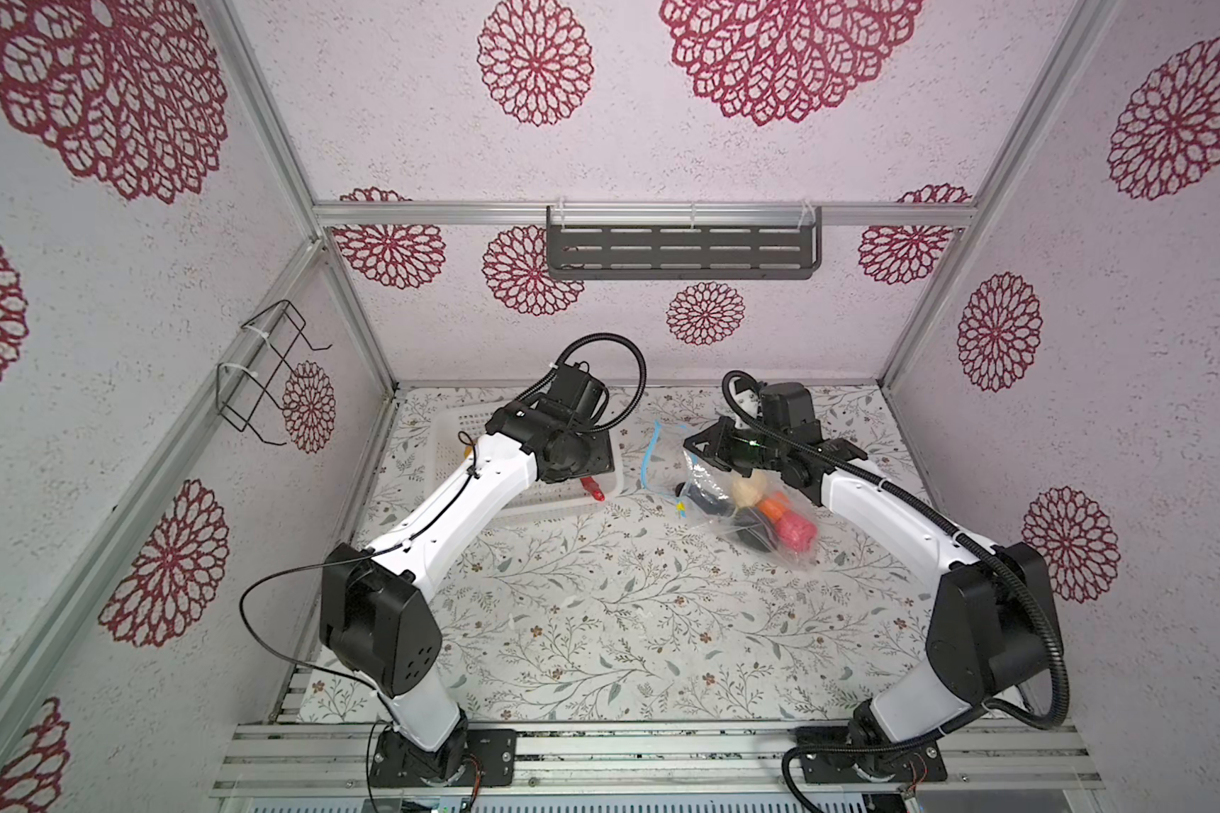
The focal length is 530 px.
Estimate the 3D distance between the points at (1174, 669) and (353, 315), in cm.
141.1
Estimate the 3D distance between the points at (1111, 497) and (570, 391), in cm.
75.4
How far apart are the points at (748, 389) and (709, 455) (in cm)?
12.4
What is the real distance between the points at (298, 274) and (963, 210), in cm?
117.4
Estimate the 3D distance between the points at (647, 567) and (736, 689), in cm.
24.0
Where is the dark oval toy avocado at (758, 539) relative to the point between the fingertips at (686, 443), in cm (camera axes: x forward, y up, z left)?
2.0, -16.2, -12.2
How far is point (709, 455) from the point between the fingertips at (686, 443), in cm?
10.6
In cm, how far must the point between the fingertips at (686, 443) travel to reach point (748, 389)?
13.6
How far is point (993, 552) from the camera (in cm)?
47.5
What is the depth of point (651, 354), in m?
1.228
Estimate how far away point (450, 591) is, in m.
0.919
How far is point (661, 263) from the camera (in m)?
0.954
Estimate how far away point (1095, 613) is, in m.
0.751
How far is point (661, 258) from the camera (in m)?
0.954
